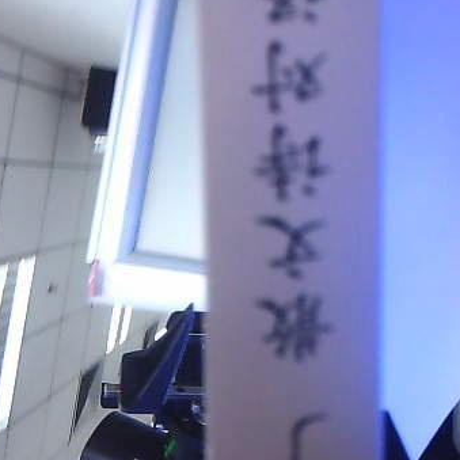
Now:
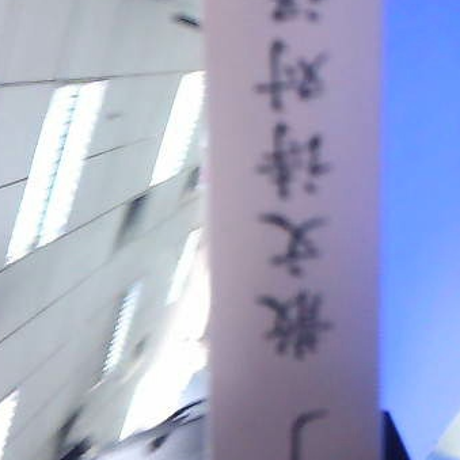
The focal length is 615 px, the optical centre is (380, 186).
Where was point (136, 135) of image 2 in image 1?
[80, 303]
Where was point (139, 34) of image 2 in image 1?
[70, 202]
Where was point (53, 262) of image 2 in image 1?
[7, 456]
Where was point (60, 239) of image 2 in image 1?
[13, 426]
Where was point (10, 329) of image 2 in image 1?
out of view
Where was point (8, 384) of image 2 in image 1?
out of view
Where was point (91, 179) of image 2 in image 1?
[38, 358]
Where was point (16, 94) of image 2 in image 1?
out of view
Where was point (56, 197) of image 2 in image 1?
[2, 384]
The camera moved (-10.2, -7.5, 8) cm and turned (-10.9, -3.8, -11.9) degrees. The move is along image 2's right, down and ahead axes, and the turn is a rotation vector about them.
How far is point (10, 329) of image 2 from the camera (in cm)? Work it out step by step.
Same point in image 1: out of view, so can't triangulate
Depth ≈ 391.1 cm
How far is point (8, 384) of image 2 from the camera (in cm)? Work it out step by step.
Same point in image 1: out of view, so can't triangulate
Depth ≈ 408.3 cm
